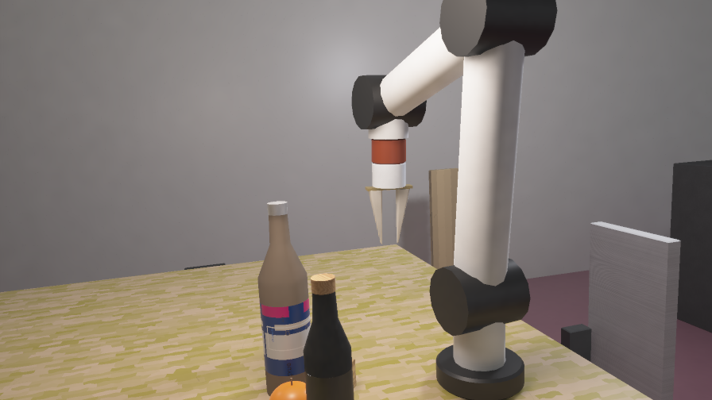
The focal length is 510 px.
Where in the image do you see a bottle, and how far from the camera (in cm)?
[326, 347], 61.1 cm

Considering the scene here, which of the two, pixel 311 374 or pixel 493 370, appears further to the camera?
pixel 493 370

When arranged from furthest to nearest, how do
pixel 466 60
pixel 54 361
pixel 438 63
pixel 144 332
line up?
pixel 144 332
pixel 54 361
pixel 438 63
pixel 466 60

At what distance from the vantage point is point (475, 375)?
760 millimetres

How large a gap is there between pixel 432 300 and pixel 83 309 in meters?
0.89

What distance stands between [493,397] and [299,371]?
29.1 centimetres

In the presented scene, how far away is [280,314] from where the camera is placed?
0.76m

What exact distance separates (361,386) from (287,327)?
162 millimetres

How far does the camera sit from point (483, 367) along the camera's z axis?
0.77m

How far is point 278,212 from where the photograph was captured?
76.0 cm

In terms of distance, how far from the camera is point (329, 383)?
612mm

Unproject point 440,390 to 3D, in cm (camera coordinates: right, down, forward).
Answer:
(13.0, 29.4, 78.7)

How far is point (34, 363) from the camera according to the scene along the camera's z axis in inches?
37.59

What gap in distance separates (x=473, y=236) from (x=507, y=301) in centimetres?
11.3

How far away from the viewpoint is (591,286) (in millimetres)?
2064

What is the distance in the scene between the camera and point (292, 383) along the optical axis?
0.70 meters

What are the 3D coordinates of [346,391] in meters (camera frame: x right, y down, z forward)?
(-0.011, 0.235, 0.625)

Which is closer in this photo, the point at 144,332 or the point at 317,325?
the point at 317,325
